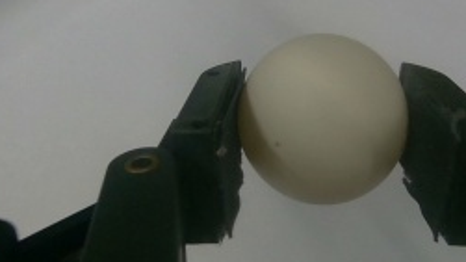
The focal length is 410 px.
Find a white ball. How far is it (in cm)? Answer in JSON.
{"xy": [322, 101], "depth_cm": 8.5}
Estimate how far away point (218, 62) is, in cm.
27.3
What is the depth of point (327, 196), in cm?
8.8
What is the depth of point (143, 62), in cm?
27.1
